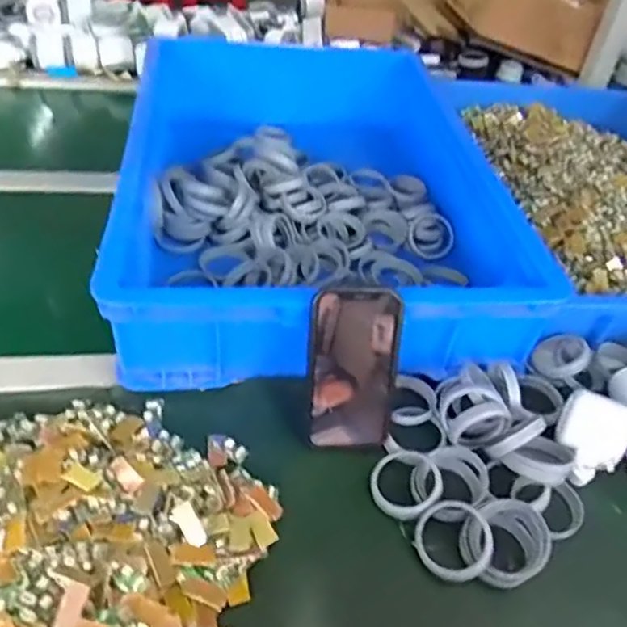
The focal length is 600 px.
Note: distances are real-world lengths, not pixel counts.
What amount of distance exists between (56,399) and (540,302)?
454 millimetres

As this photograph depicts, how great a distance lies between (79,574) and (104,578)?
17mm

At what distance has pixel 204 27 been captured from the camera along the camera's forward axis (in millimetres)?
1290

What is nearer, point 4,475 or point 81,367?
point 4,475

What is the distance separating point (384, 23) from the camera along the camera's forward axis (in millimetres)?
1234

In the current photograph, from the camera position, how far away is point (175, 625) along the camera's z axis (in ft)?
1.342

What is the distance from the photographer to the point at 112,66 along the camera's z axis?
3.648 feet

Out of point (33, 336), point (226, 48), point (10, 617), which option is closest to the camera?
point (10, 617)

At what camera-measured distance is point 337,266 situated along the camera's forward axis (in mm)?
708

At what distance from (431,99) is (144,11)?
0.770m

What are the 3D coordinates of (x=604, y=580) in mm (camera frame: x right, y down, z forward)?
(257, 236, 531)

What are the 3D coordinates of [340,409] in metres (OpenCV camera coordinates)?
(0.024, 0.084, 0.526)

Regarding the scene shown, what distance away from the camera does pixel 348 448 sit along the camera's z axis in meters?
0.537

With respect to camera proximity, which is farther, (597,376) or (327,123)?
(327,123)

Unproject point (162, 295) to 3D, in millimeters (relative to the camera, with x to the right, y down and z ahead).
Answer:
(-123, -15, 492)

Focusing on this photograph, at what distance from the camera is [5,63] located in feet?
3.622

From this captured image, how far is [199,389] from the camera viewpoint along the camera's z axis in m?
0.576

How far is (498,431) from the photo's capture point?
54.6 cm

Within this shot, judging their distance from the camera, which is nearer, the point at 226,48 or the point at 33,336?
the point at 226,48

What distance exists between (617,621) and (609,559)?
51 mm

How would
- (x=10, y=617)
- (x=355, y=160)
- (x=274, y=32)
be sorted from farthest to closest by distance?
1. (x=274, y=32)
2. (x=355, y=160)
3. (x=10, y=617)

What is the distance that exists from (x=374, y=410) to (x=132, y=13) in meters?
1.118

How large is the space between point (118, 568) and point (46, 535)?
56 millimetres
